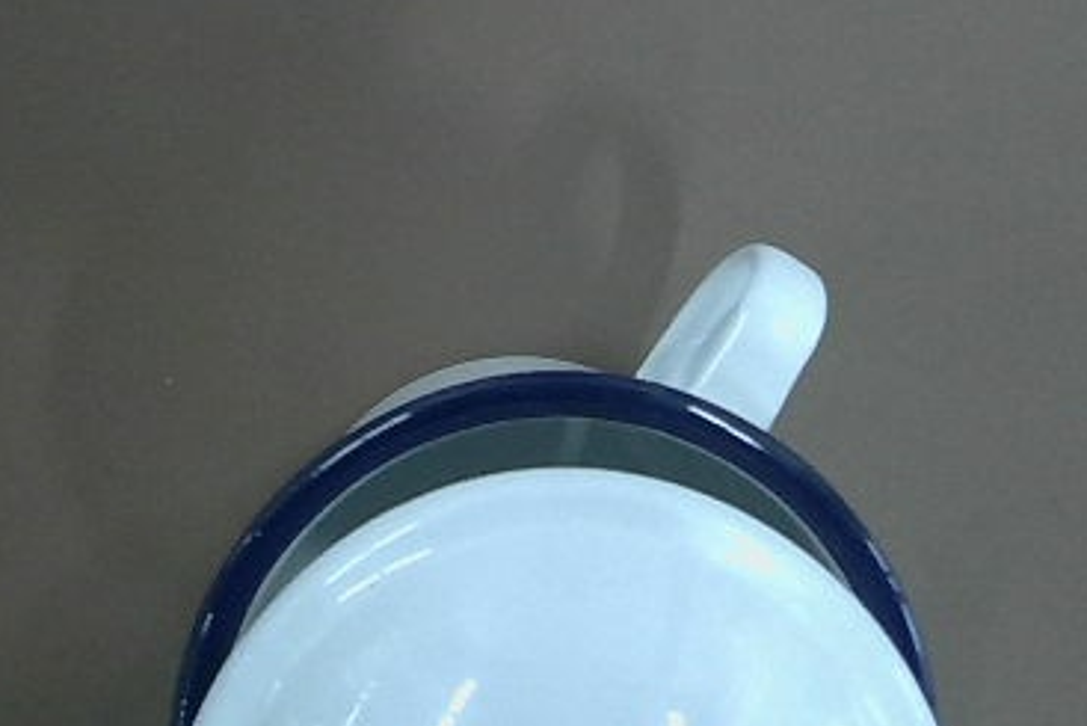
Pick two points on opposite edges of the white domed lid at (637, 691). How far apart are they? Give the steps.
Actual size ≈ 8.5 cm
Opposite edges: (211, 691), (919, 691)
Size in pixels = 919 − 211 = 708 px
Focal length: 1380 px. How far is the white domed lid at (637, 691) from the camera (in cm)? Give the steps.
Distance = focal length × actual size / size in pixels = 1380 × 8.5 / 708 = 16.6 cm
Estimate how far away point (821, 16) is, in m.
0.299
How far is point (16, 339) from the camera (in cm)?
29.1
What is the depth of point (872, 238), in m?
0.299
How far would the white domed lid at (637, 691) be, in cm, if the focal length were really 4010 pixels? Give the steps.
Distance = focal length × actual size / size in pixels = 4010 × 8.5 / 708 = 48.1 cm
